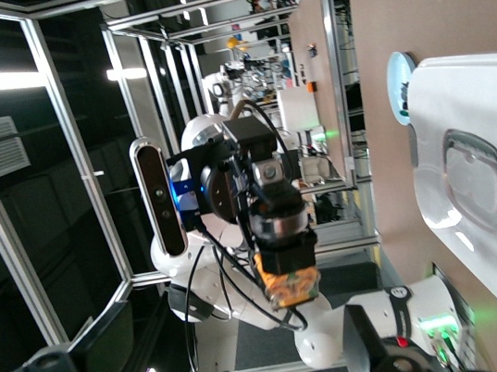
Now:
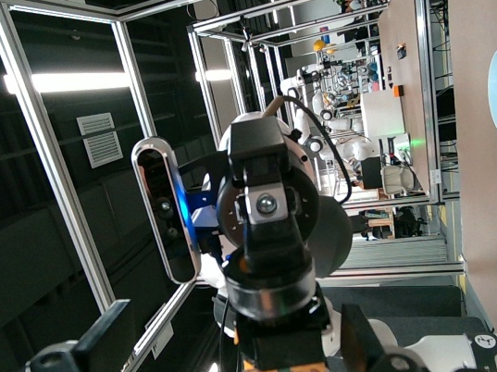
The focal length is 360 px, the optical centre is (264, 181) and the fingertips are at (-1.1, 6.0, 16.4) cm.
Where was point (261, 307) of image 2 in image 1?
[279, 231]
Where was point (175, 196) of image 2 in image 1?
[168, 184]
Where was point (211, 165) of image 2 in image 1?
[192, 157]
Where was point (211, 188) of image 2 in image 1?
[192, 177]
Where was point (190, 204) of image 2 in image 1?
[176, 191]
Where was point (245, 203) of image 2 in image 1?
[253, 173]
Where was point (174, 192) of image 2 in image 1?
[167, 180]
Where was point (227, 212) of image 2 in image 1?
[214, 192]
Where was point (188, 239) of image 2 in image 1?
[178, 218]
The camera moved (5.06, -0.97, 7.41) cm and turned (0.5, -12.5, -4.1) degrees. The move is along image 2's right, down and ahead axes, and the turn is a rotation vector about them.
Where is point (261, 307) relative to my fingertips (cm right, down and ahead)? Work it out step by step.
Match in image 1: (279, 231)
Lens distortion: small
Without the rotation = (279, 231) rotated by (-0.5, 12.5, 4.1) degrees = (356, 240)
Shift in x = 356 − 261 = 95 px
Pixels from centre = 356 − 264 = 92 px
Depth = (focal length × move right − pixels from centre × move ahead) ÷ shift = (360 × 5.06 − 92 × 7.41) ÷ 95 = (1821.6 − 681.72) ÷ 95 = 1139.88 ÷ 95 = 12.0 cm
Right of the camera = (x − centre x) × depth ÷ focal length = (261 − 264) × 12.0 ÷ 360 = -0.1 cm
Down from the camera = (y − centre y) × depth ÷ focal length = (307 − 181) × 12.0 ÷ 360 = 4.2 cm
Offset = (right, down, depth) − fingertips = (-0.1, 4.2, 12.0) − (-1.1, 6.0, 16.4) = (1.0, -1.8, -4.4) cm
Between the fingers? no
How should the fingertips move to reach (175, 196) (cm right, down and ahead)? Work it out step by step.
Match in image 1: (168, 184)
Lens distortion: small
Without the rotation = (168, 184) rotated by (-0.5, 12.5, 4.1) degrees = (249, 183)
Shift in x = 249 − 175 = 74 px
Pixels from centre = 249 − 264 = -15 px
Depth = (focal length × move right − pixels from centre × move ahead) ÷ shift = (360 × 5.06 − (-15) × 7.41) ÷ 74 = (1821.6 − (-111.15)) ÷ 74 = 1932.75 ÷ 74 = 26.1 cm
Right of the camera = (x − centre x) × depth ÷ focal length = (175 − 264) × 26.1 ÷ 360 = -6.5 cm
Down from the camera = (y − centre y) × depth ÷ focal length = (196 − 181) × 26.1 ÷ 360 = 1.1 cm
Offset = (right, down, depth) − fingertips = (-6.5, 1.1, 26.1) − (-1.1, 6.0, 16.4) = (-5.4, -4.9, 9.7) cm
Between the fingers? no
